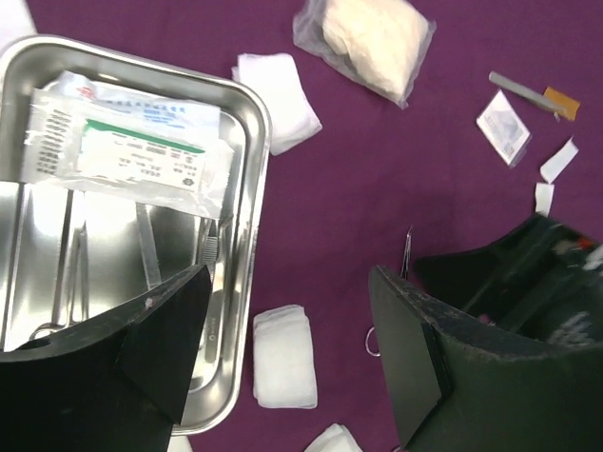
Say the depth of the point at <258, 185>. Give it in mm. Number only. Answer: 259
Measured from the camera, is the point at <533, 259> farther than the point at <474, 213>? Write 1 for yes and 0 for no. Answer: 0
Give me the depth of the point at <104, 254>. Give it in mm. Number only. Answer: 262
